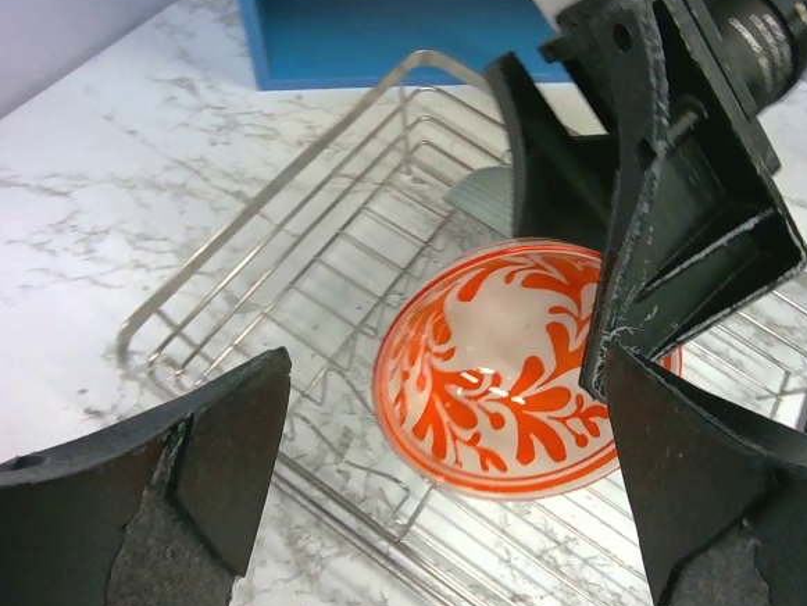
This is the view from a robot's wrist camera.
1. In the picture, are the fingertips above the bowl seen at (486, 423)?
Yes.
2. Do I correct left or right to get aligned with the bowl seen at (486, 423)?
Confirmed: right.
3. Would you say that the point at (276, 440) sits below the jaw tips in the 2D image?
Yes.
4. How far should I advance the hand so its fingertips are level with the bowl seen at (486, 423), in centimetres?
Around 2.4 cm forward.
